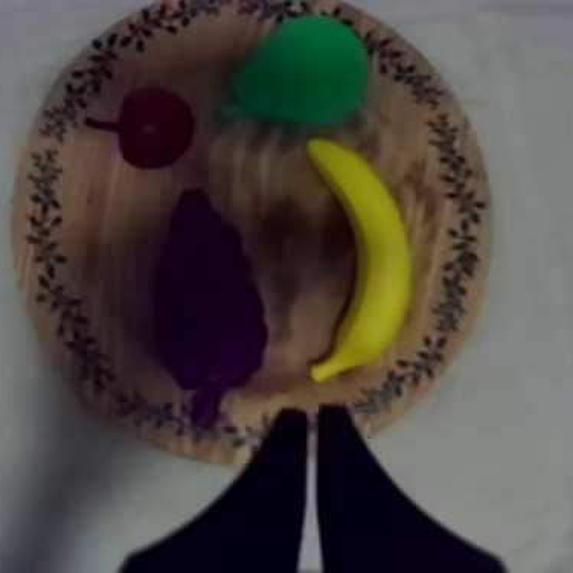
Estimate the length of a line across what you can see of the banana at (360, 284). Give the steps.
True size ~ 12.3 cm
Edge pixels: (358, 156), (362, 365)
Size in pixels = sqrt((362 - 358)**2 + (365 - 156)**2) = 209 px
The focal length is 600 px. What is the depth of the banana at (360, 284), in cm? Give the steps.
Distance from the camera = focal length * true size / size in pixels = 600 * 12.3 / 209 = 35.3 cm
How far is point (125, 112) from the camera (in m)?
0.296
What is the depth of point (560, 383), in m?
0.413
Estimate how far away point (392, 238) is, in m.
0.338
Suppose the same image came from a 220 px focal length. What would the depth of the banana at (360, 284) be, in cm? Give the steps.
Distance from the camera = focal length * true size / size in pixels = 220 * 12.3 / 209 = 12.9 cm
